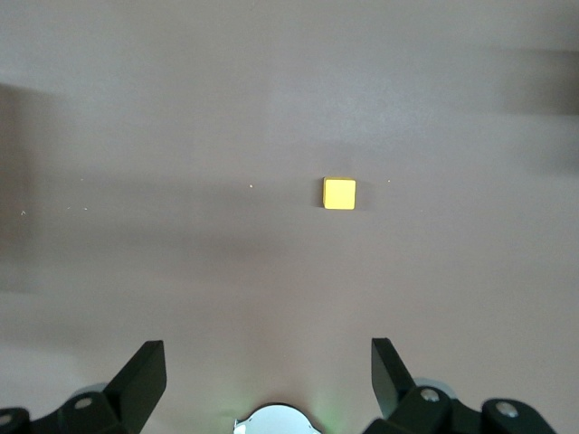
The yellow block at (338,189) is the target. How far do I shift sideways and vertically to align? [cm] Format: JSON Count right and down as positive. Answer: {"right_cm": 9.2, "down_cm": -5.9}
distance from camera to the yellow block at (338,189)? [cm] Format: JSON Answer: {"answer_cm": 57.4}
